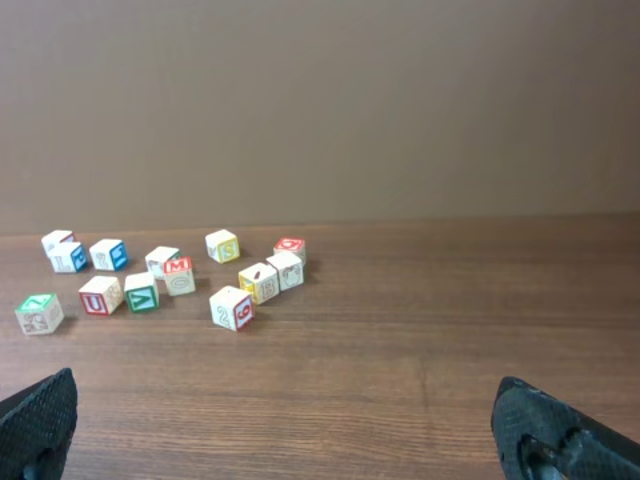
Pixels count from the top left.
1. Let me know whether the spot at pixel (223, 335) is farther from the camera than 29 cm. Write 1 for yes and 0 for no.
1
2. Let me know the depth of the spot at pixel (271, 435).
30.7 cm
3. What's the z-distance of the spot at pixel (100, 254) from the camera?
52.6 cm
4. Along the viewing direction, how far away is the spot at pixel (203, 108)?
57.1 cm
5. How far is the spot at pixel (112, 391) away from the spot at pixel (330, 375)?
18.3 cm
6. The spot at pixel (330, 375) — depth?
35.7 cm
